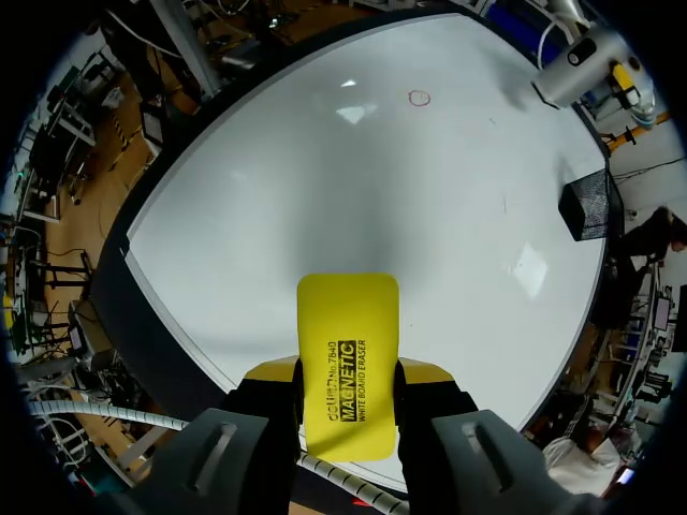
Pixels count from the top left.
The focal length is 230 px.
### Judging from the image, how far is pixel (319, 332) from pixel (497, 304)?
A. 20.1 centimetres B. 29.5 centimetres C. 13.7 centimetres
A. 20.1 centimetres

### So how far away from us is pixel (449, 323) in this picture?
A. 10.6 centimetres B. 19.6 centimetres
B. 19.6 centimetres

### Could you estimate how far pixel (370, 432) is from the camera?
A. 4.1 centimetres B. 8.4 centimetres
B. 8.4 centimetres

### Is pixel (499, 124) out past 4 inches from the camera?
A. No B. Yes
B. Yes

